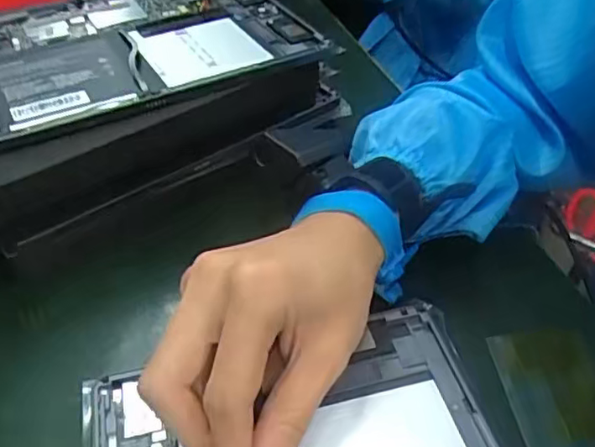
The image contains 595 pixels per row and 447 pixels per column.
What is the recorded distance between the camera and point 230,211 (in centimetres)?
40.3

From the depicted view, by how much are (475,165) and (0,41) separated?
1.095 feet

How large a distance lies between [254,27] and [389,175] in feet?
0.613

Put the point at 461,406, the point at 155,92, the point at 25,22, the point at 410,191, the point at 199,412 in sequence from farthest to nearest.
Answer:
the point at 25,22 > the point at 155,92 > the point at 410,191 > the point at 461,406 > the point at 199,412

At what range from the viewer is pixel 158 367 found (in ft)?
0.727

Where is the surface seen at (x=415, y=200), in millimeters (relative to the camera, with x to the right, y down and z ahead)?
(65, -13, 323)

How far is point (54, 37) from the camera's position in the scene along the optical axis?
42.6cm

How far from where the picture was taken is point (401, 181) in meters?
0.319

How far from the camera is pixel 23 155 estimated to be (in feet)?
1.064

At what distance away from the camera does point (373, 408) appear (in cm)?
26.4

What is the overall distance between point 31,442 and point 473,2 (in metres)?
0.595

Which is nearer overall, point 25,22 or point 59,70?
point 59,70

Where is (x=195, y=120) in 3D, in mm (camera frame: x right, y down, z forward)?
(-63, -64, 368)

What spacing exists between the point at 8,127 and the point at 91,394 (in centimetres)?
16.2

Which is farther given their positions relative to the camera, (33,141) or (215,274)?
(33,141)

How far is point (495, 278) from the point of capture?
36.5 centimetres

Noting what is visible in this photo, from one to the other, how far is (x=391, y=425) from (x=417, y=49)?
0.619 m

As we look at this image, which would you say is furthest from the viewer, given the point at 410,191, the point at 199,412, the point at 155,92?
the point at 155,92

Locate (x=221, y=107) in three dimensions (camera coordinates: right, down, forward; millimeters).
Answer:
(-47, -73, 375)

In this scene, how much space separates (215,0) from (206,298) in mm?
313

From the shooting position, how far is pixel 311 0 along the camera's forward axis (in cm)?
73.5

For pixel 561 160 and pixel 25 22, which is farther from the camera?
pixel 25 22

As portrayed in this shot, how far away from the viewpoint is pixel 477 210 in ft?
1.124
